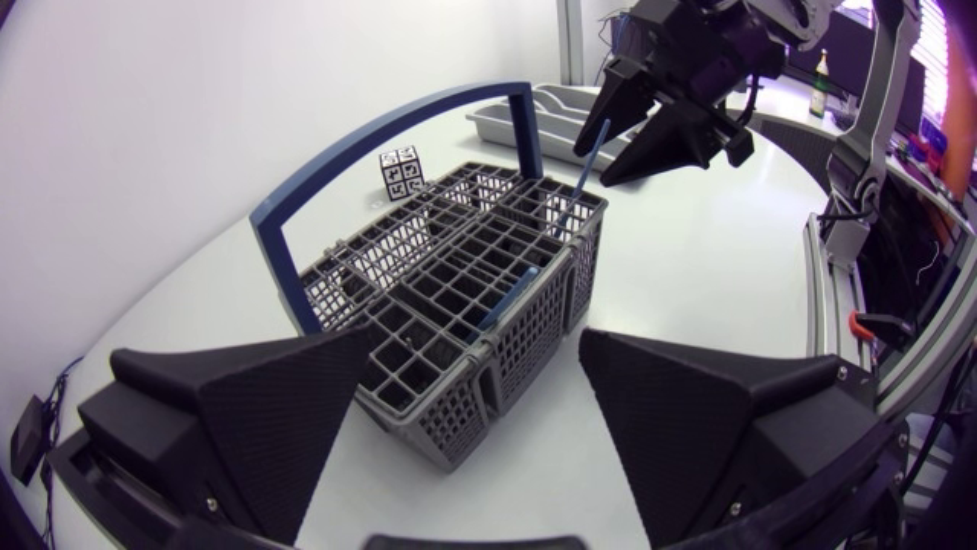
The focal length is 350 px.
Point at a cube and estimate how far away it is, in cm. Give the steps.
Pixel: (399, 161)
Endpoints: (383, 178), (420, 168)
Size in pixels = √((420 - 383)² + (178 - 168)²) = 38 px
Actual size ≈ 5.8 cm
Depth = focal length × actual size / size in pixels = 350 × 5.8 / 38 = 53.4 cm
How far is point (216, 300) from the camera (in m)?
0.406
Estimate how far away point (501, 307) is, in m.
0.186
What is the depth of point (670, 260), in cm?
35.6
